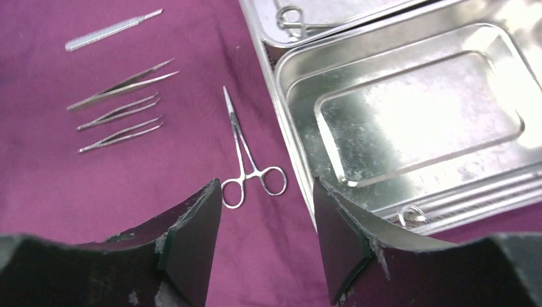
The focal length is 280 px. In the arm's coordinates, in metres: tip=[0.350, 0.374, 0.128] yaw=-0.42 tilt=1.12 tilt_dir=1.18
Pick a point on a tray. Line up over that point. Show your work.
Tray: pixel (409, 102)
Spot straight below the gripper: (276, 200)
Gap right in the image ≈ 0.128 m
Gap up in the image ≈ 0.090 m
Image right, in the arm's axes = (cos(yaw), sin(yaw)) = (cos(-0.42), sin(-0.42)) = (0.913, -0.408)
Image up, in the arm's axes = (-sin(yaw), cos(yaw)) = (0.408, 0.913)
Move = gap right × image right + gap up × image up = 0.128 × (0.913, -0.408) + 0.090 × (0.408, 0.913) = (0.154, 0.030) m
Target = tip + move = (0.350, 0.374) + (0.154, 0.030) = (0.504, 0.404) m
Length of the move = √(0.154² + 0.030²) = 0.157 m
Already lined up (within 0.02 m)? 0.157 ≥ 0.02, so no
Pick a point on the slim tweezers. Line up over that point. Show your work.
Slim tweezers: pixel (112, 115)
Spot straight below the gripper: (276, 200)
Gap right in the image ≈ -0.179 m
Gap up in the image ≈ 0.093 m
Image right, in the arm's axes = (cos(yaw), sin(yaw)) = (cos(-0.42), sin(-0.42)) = (0.913, -0.408)
Image up, in the arm's axes = (-sin(yaw), cos(yaw)) = (0.408, 0.913)
Move = gap right × image right + gap up × image up = -0.179 × (0.913, -0.408) + 0.093 × (0.408, 0.913) = (-0.125, 0.158) m
Target = tip + move = (0.350, 0.374) + (-0.125, 0.158) = (0.225, 0.532) m
Length of the move = √((-0.125)² + 0.158²) = 0.201 m
Already lined up (within 0.02 m)? 0.201 ≥ 0.02, so no
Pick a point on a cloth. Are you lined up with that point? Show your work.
Cloth: pixel (76, 197)
Spot straight below the gripper: (276, 200)
Gap right in the image ≈ -0.208 m
Gap up in the image ≈ 0.005 m
Image right, in the arm's axes = (cos(yaw), sin(yaw)) = (cos(-0.42), sin(-0.42)) = (0.913, -0.408)
Image up, in the arm's axes = (-sin(yaw), cos(yaw)) = (0.408, 0.913)
Move = gap right × image right + gap up × image up = -0.208 × (0.913, -0.408) + 0.005 × (0.408, 0.913) = (-0.188, 0.089) m
Target = tip + move = (0.350, 0.374) + (-0.188, 0.089) = (0.162, 0.463) m
Length of the move = √((-0.188)² + 0.089²) = 0.208 m
Lined up (within 0.02 m)? 0.208 ≥ 0.02, so no
